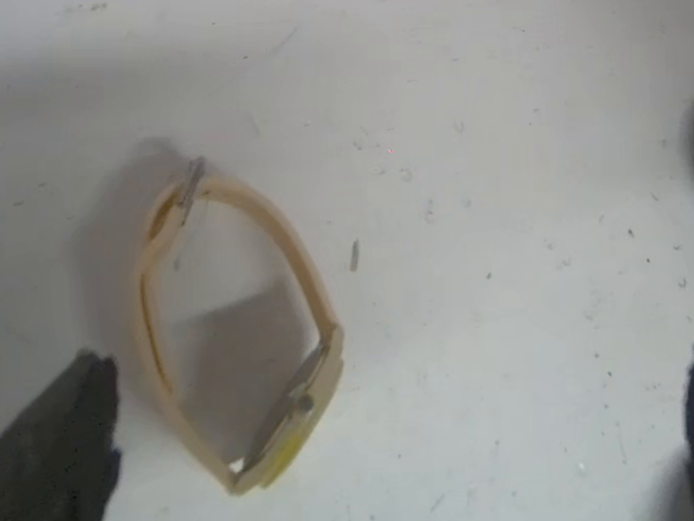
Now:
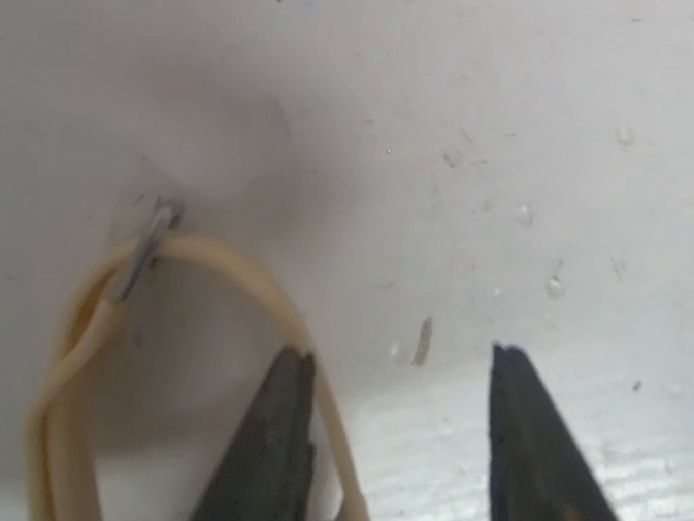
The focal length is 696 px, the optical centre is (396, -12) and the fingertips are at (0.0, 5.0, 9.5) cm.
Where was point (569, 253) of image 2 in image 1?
[436, 196]
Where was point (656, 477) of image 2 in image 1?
[508, 332]
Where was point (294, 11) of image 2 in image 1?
[255, 63]
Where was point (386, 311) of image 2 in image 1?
[329, 236]
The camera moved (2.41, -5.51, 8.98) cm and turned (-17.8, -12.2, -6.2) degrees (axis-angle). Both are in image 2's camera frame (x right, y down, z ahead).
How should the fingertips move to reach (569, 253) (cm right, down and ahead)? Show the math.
In image 1: (436, 196)
Lens distortion: small
With the camera's turn undone = (436, 196) rotated by (17.8, 12.2, 6.2) degrees = (573, -12)
Shift in y = -12 - 253 = -265 px
Pixels from centre = -12 - (-12) = 0 px
Depth = (focal length * move down - pixels from centre * move ahead) / shift = (696 * (-5.51) - 0 * 8.98) / (-265) = (-3834.96 - 0) / (-265) = -3834.96 / (-265) = 14.5 cm
Right of the camera ≈ 3.6 cm
Down from the camera ≈ 5.2 cm
Offset = (right, down, depth) - fingertips = (3.6, 5.2, 14.5) - (0.0, 5.0, 9.5) = (3.6, 0.2, 5.0) cm
If I closed now, would that point be between the fingertips? no
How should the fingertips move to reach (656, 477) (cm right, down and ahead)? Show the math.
In image 1: (508, 332)
Lens distortion: small
With the camera's turn undone = (508, 332) rotated by (17.8, 12.2, 6.2) degrees = (623, 119)
Shift in y = 119 - 477 = -358 px
Pixels from centre = 119 - (-12) = 131 px
Depth = (focal length * move down - pixels from centre * move ahead) / shift = (696 * (-5.51) - 131 * 8.98) / (-358) = (-3834.96 - 1176.38) / (-358) = -5011.34 / (-358) = 14.0 cm
Right of the camera ≈ 5.2 cm
Down from the camera ≈ 9.2 cm
Offset = (right, down, depth) - fingertips = (5.2, 9.2, 14.0) - (0.0, 5.0, 9.5) = (5.2, 4.2, 4.5) cm
If I closed now, would that point be between the fingertips? no
